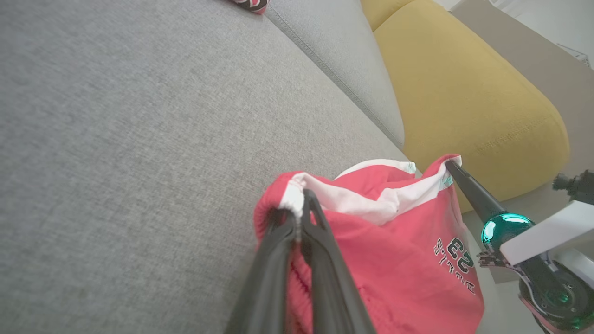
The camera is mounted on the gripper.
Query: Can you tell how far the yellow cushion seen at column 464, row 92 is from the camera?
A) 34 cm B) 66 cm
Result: B) 66 cm
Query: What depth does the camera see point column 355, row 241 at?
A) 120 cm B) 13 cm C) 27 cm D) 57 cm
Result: B) 13 cm
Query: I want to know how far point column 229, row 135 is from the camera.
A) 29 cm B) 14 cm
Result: B) 14 cm
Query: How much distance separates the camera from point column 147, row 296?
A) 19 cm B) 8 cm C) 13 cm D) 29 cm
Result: B) 8 cm
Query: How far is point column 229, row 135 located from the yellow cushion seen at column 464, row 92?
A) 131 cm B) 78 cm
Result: B) 78 cm
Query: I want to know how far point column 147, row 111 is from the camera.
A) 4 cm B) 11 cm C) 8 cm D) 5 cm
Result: B) 11 cm
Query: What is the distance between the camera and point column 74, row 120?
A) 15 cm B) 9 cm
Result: B) 9 cm
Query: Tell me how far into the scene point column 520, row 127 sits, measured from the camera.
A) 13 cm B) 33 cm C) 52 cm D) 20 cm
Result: C) 52 cm
